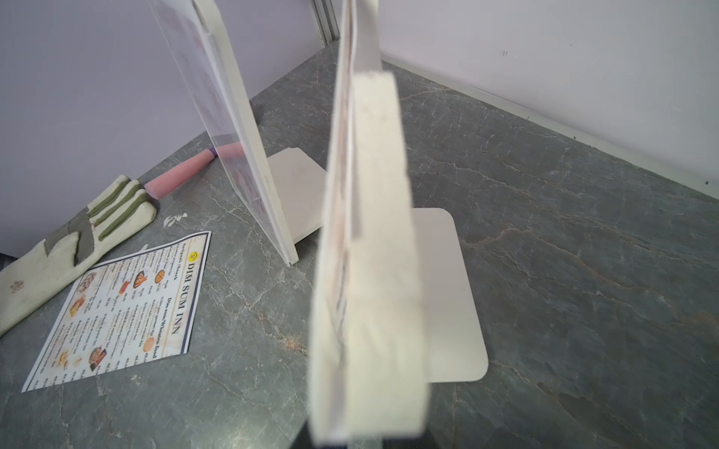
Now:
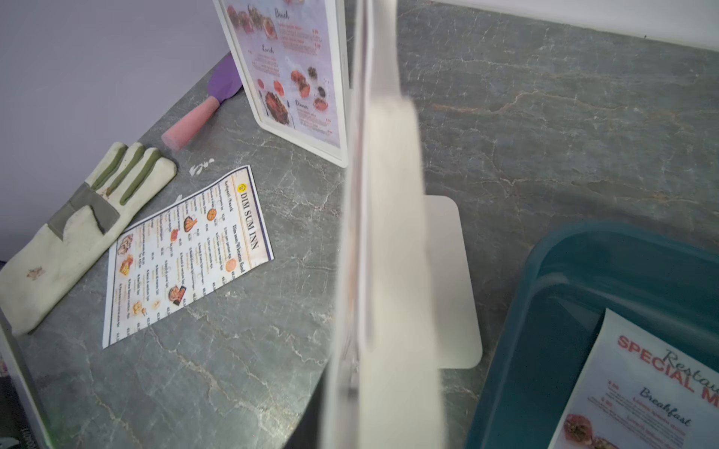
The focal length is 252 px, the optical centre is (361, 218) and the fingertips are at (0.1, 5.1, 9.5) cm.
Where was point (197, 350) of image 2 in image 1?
[83, 434]
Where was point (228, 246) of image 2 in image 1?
[156, 320]
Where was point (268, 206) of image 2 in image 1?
[207, 285]
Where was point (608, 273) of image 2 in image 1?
out of view
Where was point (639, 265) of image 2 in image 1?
out of view
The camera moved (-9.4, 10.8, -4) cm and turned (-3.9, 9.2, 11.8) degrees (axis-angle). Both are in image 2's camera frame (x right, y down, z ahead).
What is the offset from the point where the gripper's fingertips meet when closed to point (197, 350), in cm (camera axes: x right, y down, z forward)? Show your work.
Match in image 1: (83, 434)
Lens distortion: small
With the camera's turn undone = (83, 434) rotated by (3.9, -9.2, -11.8) degrees = (60, 506)
Shift in y = 506 - 350 = 156 px
Pixels from centre = 506 - 218 = 288 px
Depth = (focal length · move down - pixels from centre · move ahead) / shift = (252 · 10.8 - 288 · (-4)) / 156 = (2721.6 - (-1152)) / 156 = 3873.6 / 156 = 24.8 cm
Right of the camera ≈ -16.2 cm
Down from the camera ≈ 12.1 cm
Offset = (right, down, depth) - fingertips = (-16.2, 12.1, 24.8) - (0.1, 5.1, 9.5) = (-16.3, 7.0, 15.3) cm
Would the fingertips close on that exact spot? no
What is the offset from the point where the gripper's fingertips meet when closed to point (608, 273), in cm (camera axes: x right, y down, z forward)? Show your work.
Match in image 1: out of view, so can't triangulate
Estimated depth ≈ 19.6 cm
Right of the camera ≈ 19.3 cm
Down from the camera ≈ 4.1 cm
Offset = (right, down, depth) - fingertips = (19.3, 4.1, 19.6) - (0.1, 5.1, 9.5) = (19.2, -1.0, 10.1) cm
Would the fingertips close on that exact spot? no
